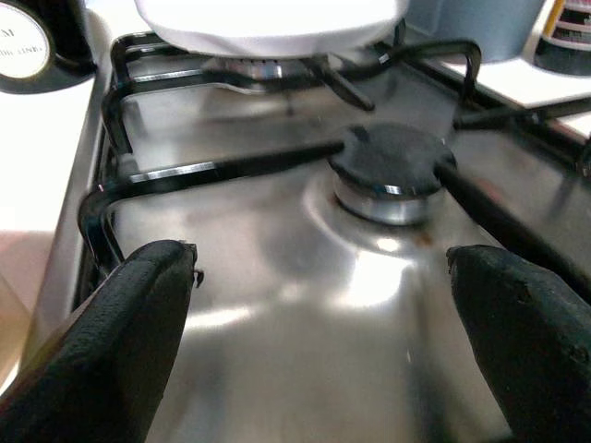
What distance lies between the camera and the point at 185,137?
215 mm

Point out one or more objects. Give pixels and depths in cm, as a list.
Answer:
- steel hob (306,240): 14.5 cm

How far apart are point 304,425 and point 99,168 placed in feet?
0.520

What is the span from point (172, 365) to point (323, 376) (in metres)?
0.042

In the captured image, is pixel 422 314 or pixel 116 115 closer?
pixel 422 314

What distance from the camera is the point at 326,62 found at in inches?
9.15

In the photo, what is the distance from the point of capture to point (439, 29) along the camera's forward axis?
1.033 ft

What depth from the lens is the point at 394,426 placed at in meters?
0.093

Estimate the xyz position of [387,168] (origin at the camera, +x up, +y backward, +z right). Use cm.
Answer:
(1.8, -14.0, 3.5)

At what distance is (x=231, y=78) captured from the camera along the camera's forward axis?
231 mm

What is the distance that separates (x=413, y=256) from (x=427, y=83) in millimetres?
169

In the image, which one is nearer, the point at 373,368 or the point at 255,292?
the point at 373,368

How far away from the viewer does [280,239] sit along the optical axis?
0.146m

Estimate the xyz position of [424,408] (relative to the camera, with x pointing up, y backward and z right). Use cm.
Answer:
(-5.0, -9.6, 3.4)

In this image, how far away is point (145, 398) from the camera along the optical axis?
69 millimetres

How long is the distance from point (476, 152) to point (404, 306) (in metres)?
0.116

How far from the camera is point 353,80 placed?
9.83 inches

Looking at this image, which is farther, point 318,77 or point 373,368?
point 318,77
